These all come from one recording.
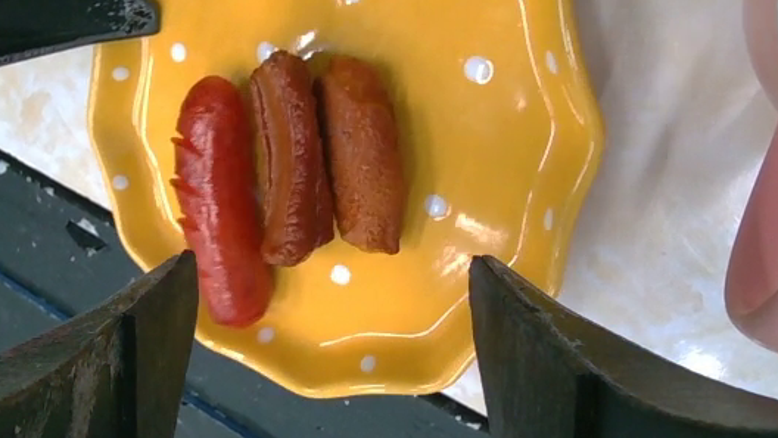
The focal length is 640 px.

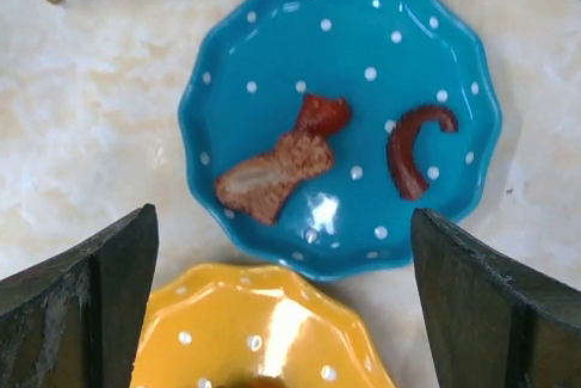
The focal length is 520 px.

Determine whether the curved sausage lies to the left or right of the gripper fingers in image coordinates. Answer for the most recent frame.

right

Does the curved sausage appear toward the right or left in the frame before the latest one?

left

